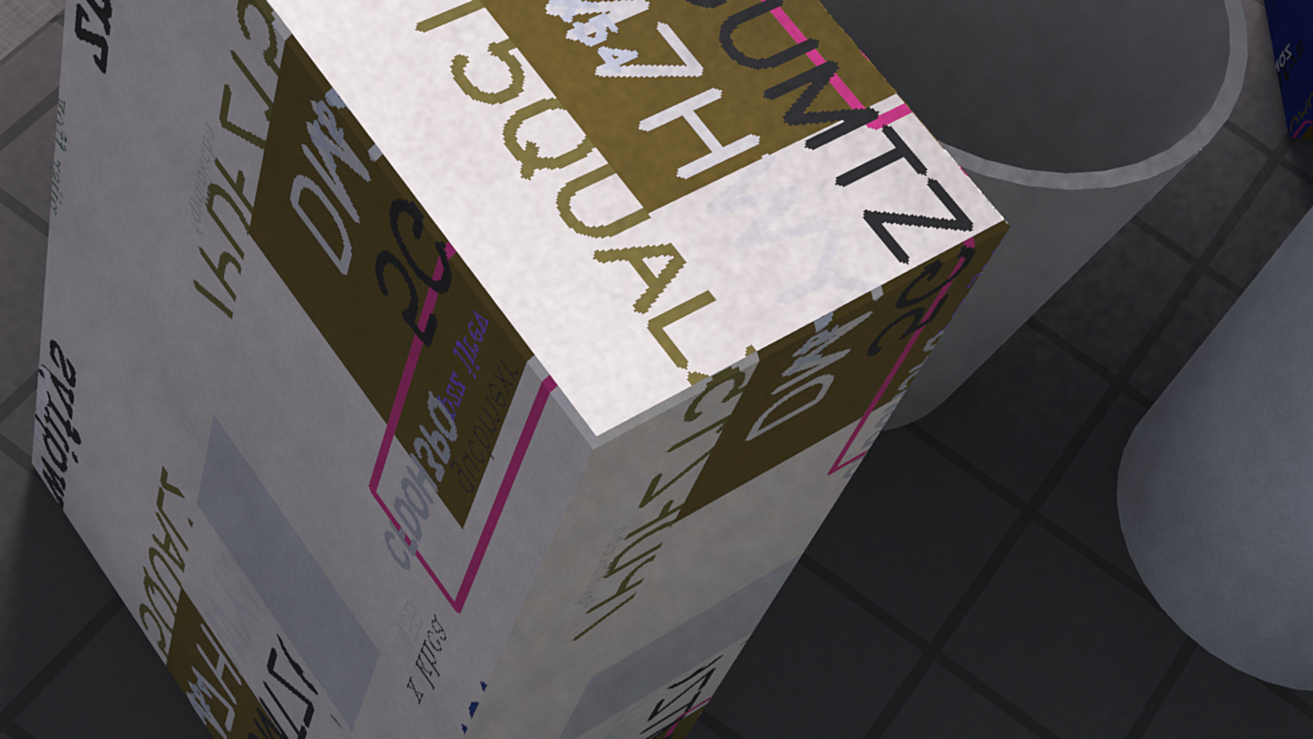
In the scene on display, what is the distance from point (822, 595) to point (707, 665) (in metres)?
0.075

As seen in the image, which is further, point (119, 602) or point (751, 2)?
point (119, 602)

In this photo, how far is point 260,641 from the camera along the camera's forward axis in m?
0.354

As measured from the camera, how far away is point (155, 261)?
0.324 meters

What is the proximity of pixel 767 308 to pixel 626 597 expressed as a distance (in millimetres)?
55

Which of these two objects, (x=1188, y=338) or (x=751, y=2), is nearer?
(x=751, y=2)

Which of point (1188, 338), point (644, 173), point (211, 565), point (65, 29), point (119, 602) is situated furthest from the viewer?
point (1188, 338)

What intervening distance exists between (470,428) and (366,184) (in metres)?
0.028

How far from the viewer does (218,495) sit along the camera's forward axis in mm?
342

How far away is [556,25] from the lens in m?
0.275

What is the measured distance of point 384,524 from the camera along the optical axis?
29.9 cm

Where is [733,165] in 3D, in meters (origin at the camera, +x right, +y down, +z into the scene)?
(0.008, -0.022, 0.270)

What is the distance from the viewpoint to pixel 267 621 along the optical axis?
34.8cm

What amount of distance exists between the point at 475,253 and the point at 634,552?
49mm

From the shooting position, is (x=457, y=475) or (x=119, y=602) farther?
(x=119, y=602)

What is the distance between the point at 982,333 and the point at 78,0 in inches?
6.81

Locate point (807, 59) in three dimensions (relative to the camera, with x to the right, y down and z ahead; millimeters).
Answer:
(17, -35, 281)

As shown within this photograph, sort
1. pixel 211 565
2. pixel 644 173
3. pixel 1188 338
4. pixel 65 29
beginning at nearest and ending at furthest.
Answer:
pixel 644 173, pixel 65 29, pixel 211 565, pixel 1188 338

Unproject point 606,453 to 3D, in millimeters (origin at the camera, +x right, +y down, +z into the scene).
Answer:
(-5, 8, 252)

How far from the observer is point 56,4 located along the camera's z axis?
1.392 metres

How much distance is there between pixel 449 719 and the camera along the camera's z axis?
12.16 inches

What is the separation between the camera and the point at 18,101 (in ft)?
1.463
